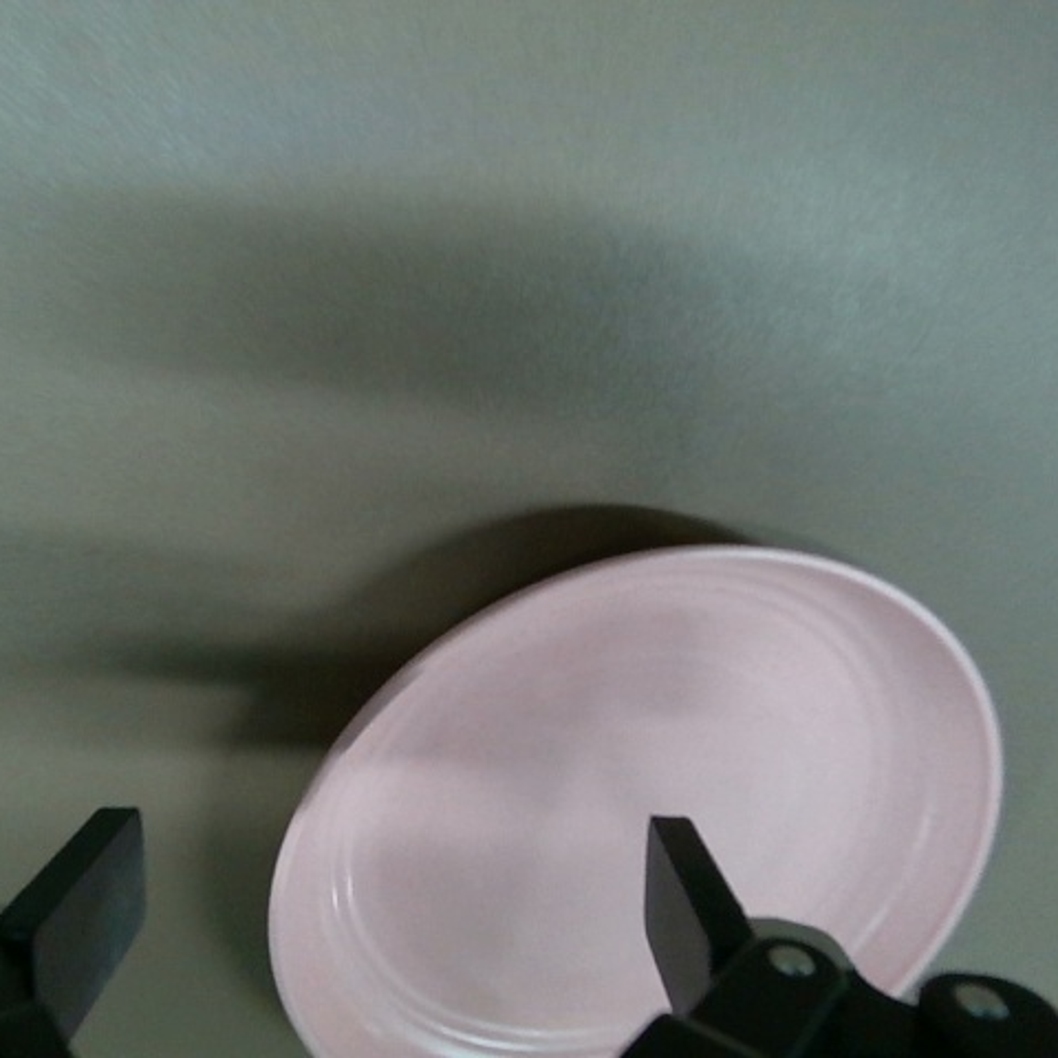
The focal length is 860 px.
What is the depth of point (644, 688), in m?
0.22
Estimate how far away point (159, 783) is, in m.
0.21
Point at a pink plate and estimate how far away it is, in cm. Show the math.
Location: (768, 695)
Edges: (275, 885), (995, 721)
Apparent size = sqrt((995 - 275)^2 + (885 - 721)^2) = 738 px
Actual size ≈ 19.2 cm
Depth = focal length * actual size / apparent size = 860 * 19.2 / 738 = 22.4 cm
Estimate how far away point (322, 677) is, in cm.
20.8
